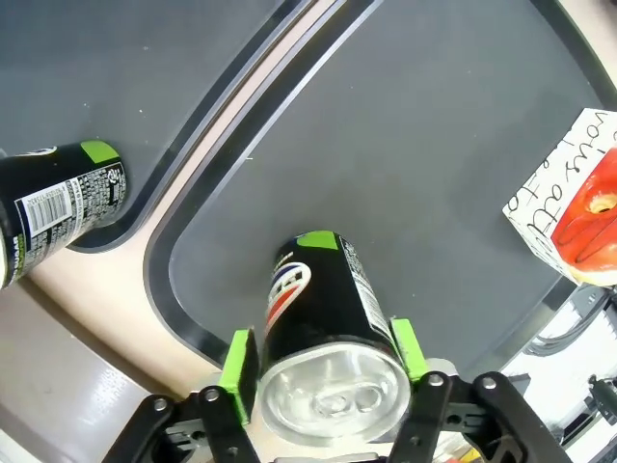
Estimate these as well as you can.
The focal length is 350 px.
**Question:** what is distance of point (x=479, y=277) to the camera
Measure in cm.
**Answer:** Around 22.1 cm.

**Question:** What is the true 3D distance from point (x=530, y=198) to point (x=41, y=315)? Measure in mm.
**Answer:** Around 373 mm.

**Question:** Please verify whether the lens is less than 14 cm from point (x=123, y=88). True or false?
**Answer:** False.

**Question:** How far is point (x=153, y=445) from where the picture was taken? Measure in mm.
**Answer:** Around 78 mm.

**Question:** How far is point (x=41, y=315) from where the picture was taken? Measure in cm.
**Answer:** Around 22.5 cm.

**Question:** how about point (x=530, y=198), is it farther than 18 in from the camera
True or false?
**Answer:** False.

